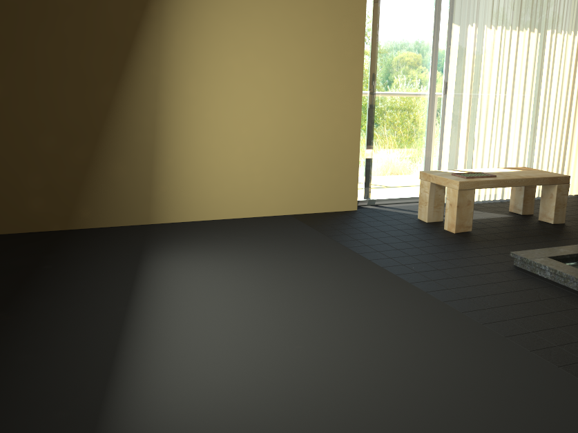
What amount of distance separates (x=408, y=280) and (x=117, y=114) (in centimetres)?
238

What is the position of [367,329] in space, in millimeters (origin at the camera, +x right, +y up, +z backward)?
(362, -518, -2821)

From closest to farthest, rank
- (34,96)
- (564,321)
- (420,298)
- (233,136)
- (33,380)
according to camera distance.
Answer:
1. (33,380)
2. (564,321)
3. (420,298)
4. (34,96)
5. (233,136)

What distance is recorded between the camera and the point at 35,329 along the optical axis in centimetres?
275

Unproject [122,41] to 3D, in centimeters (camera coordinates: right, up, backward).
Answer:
(-117, 124, -430)

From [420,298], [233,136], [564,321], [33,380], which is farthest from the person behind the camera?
[233,136]

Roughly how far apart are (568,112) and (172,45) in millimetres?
3942

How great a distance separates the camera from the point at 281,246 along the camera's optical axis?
4.15 meters

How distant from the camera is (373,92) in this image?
5.32 metres

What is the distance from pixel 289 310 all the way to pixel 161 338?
0.65 metres

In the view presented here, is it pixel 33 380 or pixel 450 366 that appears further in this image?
pixel 450 366

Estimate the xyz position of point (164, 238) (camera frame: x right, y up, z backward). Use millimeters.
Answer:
(-866, -150, -4286)

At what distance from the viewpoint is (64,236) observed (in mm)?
4267

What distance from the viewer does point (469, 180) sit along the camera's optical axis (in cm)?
454

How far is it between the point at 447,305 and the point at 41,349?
6.28 feet

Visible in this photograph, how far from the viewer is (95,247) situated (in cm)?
403

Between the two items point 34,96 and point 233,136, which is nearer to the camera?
point 34,96

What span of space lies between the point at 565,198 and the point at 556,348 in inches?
104

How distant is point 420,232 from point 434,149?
4.65ft

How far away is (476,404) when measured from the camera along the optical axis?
2.19 metres

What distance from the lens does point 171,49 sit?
4439mm

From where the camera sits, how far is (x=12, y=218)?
4.29 meters
